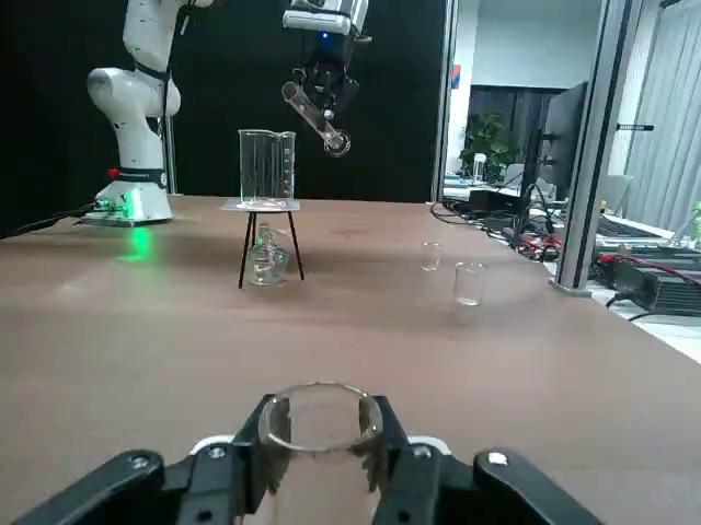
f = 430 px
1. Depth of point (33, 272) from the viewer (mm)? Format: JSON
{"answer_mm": 720}
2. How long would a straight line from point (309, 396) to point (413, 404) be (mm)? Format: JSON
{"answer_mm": 261}
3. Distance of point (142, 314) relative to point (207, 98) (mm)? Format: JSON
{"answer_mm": 1423}
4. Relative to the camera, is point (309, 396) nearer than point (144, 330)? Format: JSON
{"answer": true}
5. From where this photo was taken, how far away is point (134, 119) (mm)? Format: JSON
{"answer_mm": 1089}
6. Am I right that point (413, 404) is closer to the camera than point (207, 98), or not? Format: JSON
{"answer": true}
